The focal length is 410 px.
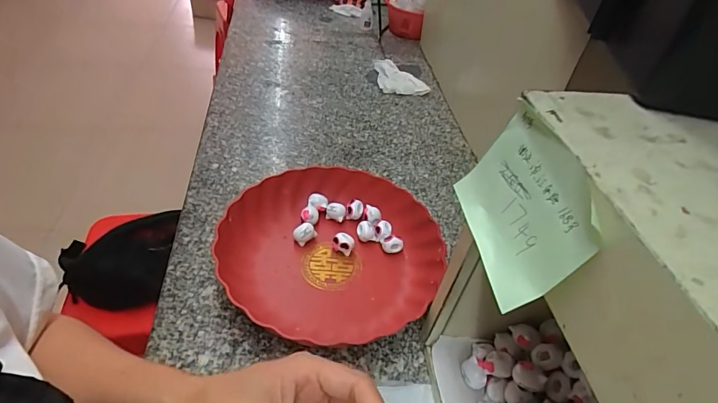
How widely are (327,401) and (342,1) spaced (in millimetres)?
1215

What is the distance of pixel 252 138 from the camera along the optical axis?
2.188ft

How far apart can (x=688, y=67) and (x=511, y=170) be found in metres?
0.100

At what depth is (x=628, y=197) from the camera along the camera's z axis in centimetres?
17.0

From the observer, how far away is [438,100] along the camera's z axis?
0.825 m

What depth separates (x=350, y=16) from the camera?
1.132m

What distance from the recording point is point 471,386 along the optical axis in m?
0.370

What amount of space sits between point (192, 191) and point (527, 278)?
1.530ft

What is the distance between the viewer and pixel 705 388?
0.130 meters

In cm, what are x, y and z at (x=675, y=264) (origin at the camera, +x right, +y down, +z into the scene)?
(11.1, 2.2, 14.4)

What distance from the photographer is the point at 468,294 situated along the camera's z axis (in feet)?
1.248

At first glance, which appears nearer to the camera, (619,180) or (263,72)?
(619,180)

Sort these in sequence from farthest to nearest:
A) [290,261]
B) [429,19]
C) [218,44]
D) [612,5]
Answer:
[218,44] → [429,19] → [290,261] → [612,5]

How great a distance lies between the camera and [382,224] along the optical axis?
0.512 m

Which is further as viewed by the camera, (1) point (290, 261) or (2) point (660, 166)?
(1) point (290, 261)

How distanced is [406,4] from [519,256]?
958 mm

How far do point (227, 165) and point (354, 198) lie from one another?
205 mm

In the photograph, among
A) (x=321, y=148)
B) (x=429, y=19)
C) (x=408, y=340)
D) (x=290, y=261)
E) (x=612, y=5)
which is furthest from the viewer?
(x=429, y=19)

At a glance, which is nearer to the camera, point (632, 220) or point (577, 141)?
point (632, 220)

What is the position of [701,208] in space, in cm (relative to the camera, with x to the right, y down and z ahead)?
(14.0, 0.3, 16.8)

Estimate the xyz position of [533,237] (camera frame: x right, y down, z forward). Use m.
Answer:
(0.088, 0.018, 0.208)

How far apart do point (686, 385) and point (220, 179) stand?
1.797 ft

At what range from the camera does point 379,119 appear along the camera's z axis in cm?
74.8
